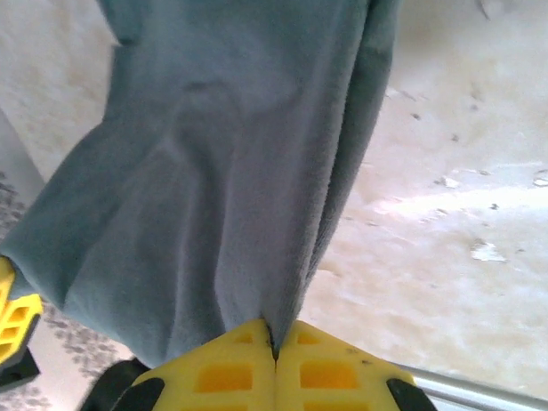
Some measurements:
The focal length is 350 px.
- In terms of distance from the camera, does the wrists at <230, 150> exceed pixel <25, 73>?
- no
